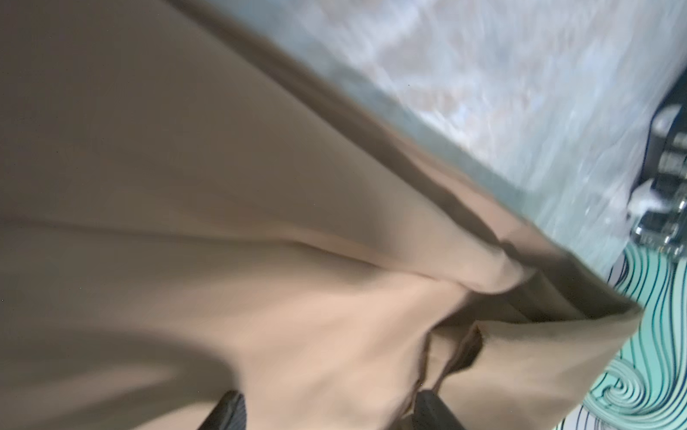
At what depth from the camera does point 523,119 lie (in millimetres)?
155

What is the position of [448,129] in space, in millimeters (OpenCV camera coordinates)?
(42, -32, 123)

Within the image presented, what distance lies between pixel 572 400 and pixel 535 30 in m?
0.197

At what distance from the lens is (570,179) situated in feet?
0.732

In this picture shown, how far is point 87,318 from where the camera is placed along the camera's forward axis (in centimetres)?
7.0

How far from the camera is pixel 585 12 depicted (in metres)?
0.149

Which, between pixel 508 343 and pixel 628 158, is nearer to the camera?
pixel 508 343

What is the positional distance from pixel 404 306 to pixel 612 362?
0.654 meters

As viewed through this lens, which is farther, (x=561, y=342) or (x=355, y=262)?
(x=561, y=342)

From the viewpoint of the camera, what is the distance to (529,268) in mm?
181

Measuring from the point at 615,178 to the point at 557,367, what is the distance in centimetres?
21.6

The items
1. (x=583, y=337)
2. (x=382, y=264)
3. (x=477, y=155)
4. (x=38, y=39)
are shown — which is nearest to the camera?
(x=38, y=39)

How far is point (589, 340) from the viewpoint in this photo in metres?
0.164

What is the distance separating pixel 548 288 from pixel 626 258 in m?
0.528

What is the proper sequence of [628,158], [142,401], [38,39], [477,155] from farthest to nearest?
[628,158] > [477,155] > [142,401] > [38,39]

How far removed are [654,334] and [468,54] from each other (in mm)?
676

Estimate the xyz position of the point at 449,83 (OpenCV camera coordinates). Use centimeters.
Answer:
(3.9, -4.6, 11.3)

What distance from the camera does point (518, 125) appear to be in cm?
15.4

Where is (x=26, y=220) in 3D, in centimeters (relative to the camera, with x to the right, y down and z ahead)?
(-6.9, 0.1, 5.9)

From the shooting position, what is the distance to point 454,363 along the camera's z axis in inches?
6.28

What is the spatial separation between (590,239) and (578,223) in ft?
0.248

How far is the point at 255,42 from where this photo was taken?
7.1 cm

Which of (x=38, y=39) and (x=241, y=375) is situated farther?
(x=241, y=375)
